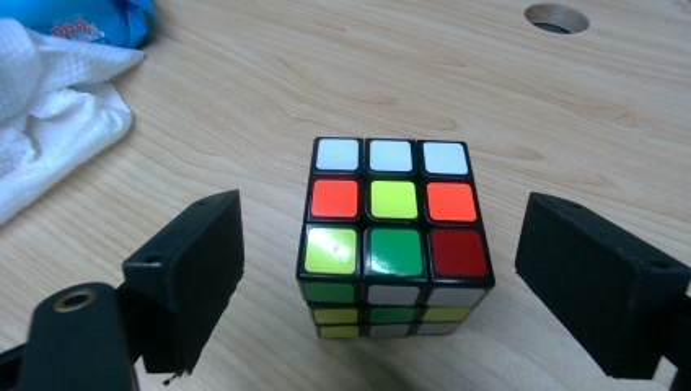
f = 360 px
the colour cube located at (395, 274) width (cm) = 5.3
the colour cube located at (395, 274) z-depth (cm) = 9.8
